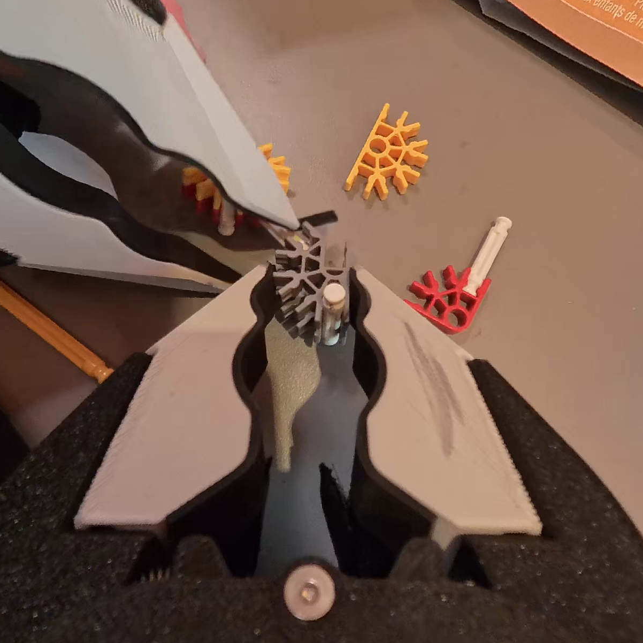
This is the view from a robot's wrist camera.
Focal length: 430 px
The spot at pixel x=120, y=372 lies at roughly 0.089 metres from the camera.
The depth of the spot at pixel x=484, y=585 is 0.058 metres.
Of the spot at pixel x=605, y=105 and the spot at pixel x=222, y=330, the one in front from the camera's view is the spot at pixel x=222, y=330.
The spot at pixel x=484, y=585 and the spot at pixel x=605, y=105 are 0.195 metres apart.
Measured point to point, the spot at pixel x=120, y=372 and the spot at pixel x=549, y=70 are 0.199 metres apart.
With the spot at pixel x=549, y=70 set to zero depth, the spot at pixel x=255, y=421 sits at -0.100 metres.
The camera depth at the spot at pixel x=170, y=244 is 0.131 metres.
